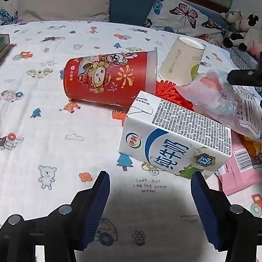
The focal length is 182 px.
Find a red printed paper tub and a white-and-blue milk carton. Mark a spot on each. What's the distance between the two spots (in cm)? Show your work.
Red printed paper tub: pixel (109, 80), depth ≈ 19.9 cm
White-and-blue milk carton: pixel (175, 142), depth ≈ 16.6 cm
Offset across the image ≈ 9.6 cm
Depth offset = 19.9 - 16.6 = 3.3 cm
Straight-line distance = sqrt(offset across the image^2 + depth offset^2) = sqrt(9.6^2 + 3.3^2) = 10.2 cm
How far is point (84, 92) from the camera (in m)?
0.210
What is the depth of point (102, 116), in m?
0.233
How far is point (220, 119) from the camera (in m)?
0.181
